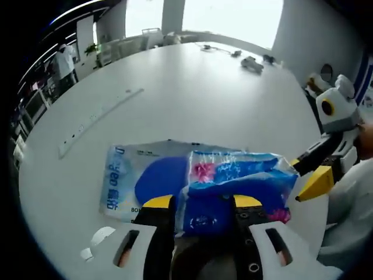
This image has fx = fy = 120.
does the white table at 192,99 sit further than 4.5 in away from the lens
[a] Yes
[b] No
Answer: [a]
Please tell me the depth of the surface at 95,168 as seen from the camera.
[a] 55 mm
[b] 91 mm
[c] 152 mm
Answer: [c]
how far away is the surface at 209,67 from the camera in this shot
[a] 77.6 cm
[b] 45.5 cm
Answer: [b]
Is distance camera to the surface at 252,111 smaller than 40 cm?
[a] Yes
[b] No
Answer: [a]
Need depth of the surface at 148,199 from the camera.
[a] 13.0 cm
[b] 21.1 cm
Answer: [a]
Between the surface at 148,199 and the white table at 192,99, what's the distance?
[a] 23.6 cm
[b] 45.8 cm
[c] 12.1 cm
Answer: [a]
